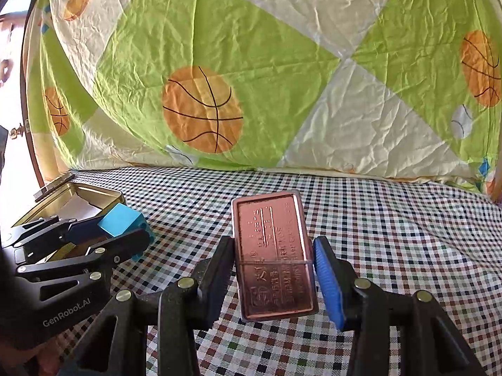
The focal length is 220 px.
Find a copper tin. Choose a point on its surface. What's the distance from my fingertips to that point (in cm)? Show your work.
Where the fingertips would meet: pixel (274, 245), depth ≈ 12.9 cm
Copper tin: pixel (272, 245), depth ≈ 11.4 cm
Forward = object depth - fingertip depth = 11.4 - 12.9 = -1.5 cm
Right of the fingertips ≈ -0.1 cm
Down from the fingertips ≈ -0.4 cm
Total distance = sqrt(forward^2 + right^2 + down^2) = sqrt((-1.5)^2 + (-0.1)^2 + (-0.4)^2) = 1.6 cm
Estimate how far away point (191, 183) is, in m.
0.371
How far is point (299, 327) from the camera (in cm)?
14.6
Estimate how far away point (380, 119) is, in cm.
30.7
